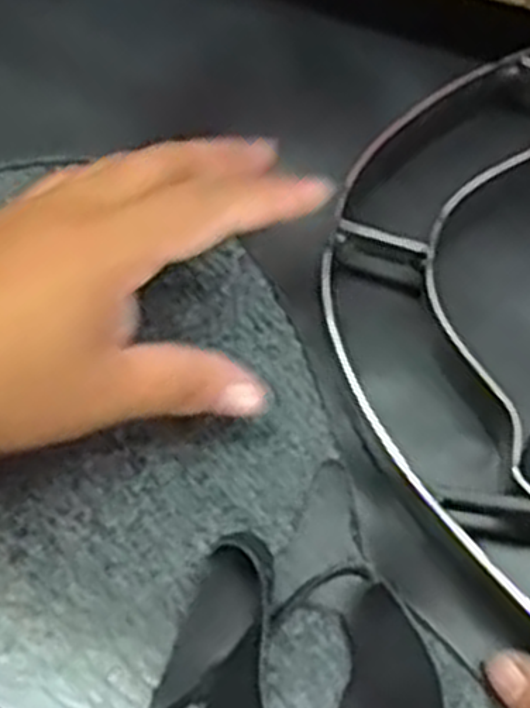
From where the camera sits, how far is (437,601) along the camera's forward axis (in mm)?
381

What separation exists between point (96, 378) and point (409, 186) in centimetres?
16.1

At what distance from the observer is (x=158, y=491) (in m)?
0.40

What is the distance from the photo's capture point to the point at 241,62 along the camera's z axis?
1.616ft

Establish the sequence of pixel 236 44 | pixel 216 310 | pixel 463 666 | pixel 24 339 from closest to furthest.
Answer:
pixel 24 339 < pixel 463 666 < pixel 216 310 < pixel 236 44

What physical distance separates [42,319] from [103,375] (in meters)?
0.03

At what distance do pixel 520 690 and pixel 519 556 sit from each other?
4.9cm

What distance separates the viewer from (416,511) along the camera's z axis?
394mm

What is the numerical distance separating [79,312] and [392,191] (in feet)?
0.51

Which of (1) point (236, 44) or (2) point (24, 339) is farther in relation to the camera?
(1) point (236, 44)

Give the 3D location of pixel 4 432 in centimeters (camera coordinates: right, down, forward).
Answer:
(-7.8, 2.3, 35.1)

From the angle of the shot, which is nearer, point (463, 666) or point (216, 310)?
point (463, 666)

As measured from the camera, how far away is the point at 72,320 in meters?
0.34

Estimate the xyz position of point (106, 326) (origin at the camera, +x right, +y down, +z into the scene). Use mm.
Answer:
(-48, -9, 349)

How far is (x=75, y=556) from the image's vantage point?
1.289ft

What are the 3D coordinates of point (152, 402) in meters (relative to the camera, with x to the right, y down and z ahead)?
(-0.036, 0.015, 0.370)

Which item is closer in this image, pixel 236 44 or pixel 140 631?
pixel 140 631

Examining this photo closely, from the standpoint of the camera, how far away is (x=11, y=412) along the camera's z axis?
348 mm

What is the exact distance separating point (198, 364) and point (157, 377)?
0.01m

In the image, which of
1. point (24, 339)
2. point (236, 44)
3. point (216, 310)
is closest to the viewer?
point (24, 339)

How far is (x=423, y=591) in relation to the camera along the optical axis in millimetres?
381

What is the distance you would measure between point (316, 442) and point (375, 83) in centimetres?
17.7

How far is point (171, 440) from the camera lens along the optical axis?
40.9cm
